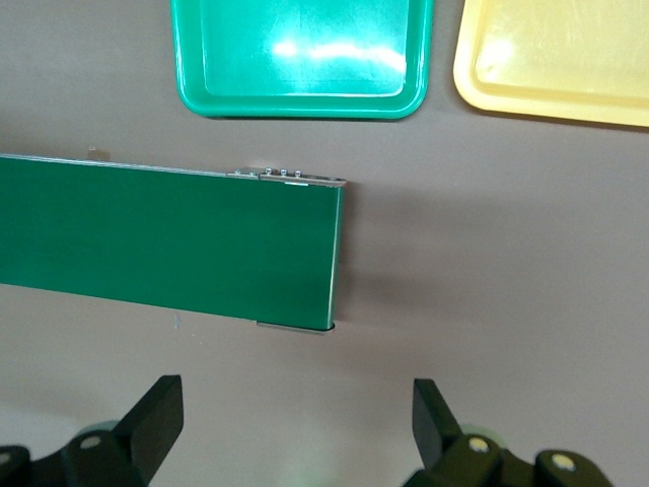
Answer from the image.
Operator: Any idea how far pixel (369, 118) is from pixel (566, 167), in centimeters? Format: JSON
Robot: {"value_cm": 20.4}
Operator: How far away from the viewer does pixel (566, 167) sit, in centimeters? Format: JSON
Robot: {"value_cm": 39.0}
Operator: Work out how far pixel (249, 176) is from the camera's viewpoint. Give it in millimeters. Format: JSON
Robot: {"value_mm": 377}
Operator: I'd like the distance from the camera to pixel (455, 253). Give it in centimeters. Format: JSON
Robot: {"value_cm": 43.3}
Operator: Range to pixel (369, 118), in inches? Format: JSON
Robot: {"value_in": 16.0}
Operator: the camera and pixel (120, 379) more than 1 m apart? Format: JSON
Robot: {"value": false}
